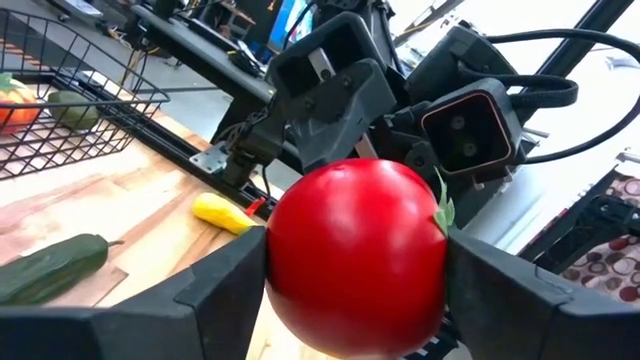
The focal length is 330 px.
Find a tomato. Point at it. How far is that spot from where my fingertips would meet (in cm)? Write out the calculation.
Where the fingertips would meet: pixel (352, 239), depth: about 11.0 cm
Tomato: pixel (356, 240), depth: about 8.7 cm
Ahead = object depth - fingertip depth = 8.7 - 11.0 = -2.3 cm
Right of the fingertips: about -0.1 cm
Down from the fingertips: about -0.4 cm
Straight-line distance = sqrt(ahead^2 + right^2 + down^2) = sqrt((-2.3)^2 + (-0.1)^2 + (-0.4)^2) = 2.3 cm
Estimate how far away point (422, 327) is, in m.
0.091
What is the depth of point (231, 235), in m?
0.534
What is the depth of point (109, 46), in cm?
331.1
